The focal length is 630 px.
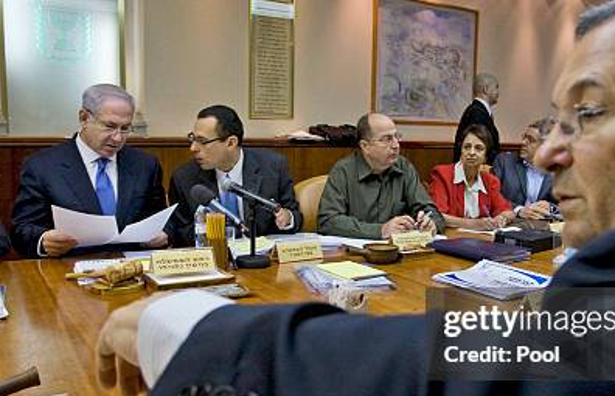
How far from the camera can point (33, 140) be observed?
428 cm

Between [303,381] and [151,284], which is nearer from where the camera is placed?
[303,381]

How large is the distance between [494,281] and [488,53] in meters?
5.95

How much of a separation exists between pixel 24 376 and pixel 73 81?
4.46m

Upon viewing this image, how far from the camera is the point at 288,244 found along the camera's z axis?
208cm

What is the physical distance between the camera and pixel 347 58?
610cm

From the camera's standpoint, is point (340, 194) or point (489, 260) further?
point (340, 194)

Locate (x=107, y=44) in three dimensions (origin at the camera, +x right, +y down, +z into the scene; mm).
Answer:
(-1576, -1213, 5188)

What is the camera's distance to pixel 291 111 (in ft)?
19.1

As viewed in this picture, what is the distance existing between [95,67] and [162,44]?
0.56 m

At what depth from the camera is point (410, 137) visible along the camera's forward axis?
660 cm

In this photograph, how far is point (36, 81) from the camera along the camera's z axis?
4.91m

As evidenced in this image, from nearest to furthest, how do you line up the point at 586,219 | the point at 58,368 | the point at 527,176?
the point at 586,219
the point at 58,368
the point at 527,176

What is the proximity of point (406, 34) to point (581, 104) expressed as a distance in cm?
597

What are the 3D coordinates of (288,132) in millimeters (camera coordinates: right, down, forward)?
(-171, -586, 5782)

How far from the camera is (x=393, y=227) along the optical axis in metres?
2.63

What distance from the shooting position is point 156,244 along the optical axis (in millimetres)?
2346

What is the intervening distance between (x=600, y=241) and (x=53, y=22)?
511 centimetres

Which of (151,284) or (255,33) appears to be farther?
(255,33)

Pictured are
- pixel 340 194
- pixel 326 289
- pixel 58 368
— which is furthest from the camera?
pixel 340 194

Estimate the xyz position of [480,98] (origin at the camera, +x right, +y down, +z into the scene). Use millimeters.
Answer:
(1708, -977, 6222)

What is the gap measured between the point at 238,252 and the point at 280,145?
10.5 feet

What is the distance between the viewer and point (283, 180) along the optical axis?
3144mm
